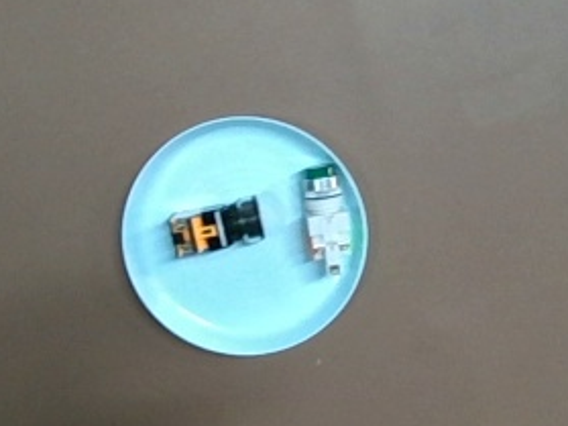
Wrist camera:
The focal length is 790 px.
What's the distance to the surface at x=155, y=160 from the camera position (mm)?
590

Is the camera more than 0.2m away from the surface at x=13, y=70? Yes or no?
yes

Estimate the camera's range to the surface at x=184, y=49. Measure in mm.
585

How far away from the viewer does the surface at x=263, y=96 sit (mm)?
592

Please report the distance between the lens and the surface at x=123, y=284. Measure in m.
0.615

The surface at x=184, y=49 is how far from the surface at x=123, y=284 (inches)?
7.3

